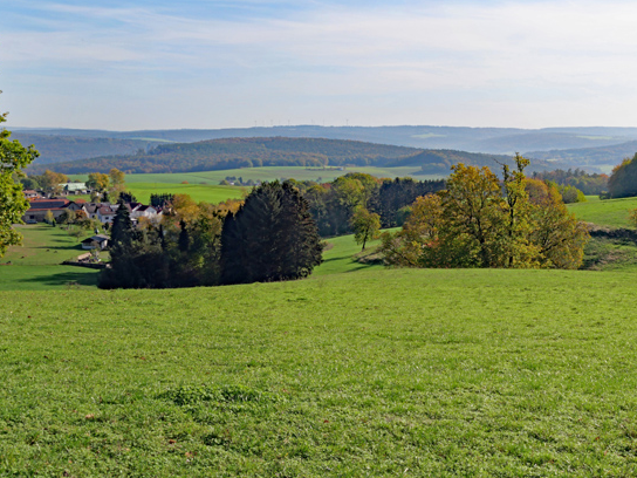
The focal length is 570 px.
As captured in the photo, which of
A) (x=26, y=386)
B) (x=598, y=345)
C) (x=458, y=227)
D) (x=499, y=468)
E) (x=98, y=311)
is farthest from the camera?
(x=458, y=227)

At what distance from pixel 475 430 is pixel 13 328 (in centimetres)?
1517

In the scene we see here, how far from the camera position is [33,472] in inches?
339

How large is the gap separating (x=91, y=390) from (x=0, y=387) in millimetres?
2088

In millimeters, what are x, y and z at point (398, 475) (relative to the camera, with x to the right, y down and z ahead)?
(1207, 3569, 8737)

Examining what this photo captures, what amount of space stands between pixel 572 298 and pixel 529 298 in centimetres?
196

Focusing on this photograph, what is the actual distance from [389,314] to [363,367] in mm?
8672

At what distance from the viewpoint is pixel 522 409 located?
11416mm

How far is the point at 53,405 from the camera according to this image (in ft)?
36.8

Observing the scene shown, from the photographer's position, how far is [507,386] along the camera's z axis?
12876 mm

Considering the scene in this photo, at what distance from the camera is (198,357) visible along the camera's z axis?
15.5 metres

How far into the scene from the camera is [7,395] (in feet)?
38.7

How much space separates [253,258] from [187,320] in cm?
5597

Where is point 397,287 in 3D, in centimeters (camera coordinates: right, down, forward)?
(443, 272, 3225)

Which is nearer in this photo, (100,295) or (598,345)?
(598,345)

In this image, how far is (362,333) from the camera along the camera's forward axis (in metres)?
19.0

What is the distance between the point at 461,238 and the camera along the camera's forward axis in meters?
52.7

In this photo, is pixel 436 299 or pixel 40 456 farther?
pixel 436 299

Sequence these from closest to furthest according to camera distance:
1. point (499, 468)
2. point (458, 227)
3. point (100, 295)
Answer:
point (499, 468), point (100, 295), point (458, 227)

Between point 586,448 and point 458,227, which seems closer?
point 586,448

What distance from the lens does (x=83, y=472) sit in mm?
8585

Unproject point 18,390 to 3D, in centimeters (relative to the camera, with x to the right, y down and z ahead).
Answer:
(-650, 328, 1210)

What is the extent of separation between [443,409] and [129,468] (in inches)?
234
